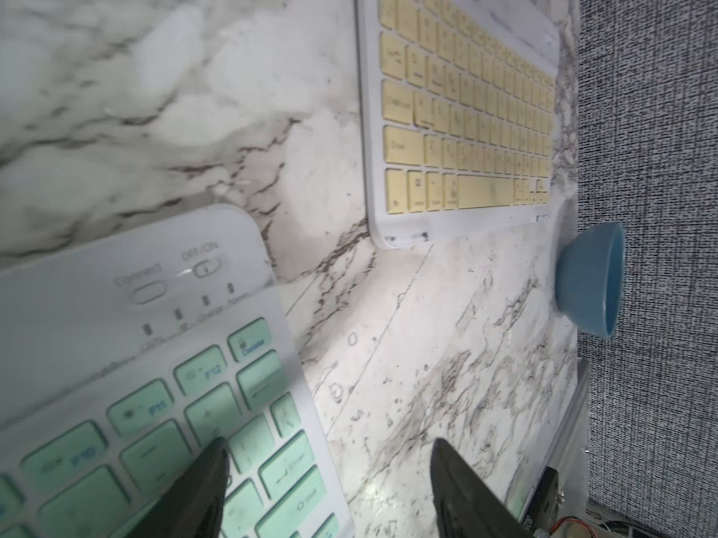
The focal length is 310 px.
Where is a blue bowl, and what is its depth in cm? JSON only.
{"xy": [592, 257], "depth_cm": 30.5}
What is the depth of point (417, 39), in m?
0.129
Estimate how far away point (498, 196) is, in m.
0.199
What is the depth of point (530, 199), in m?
0.239
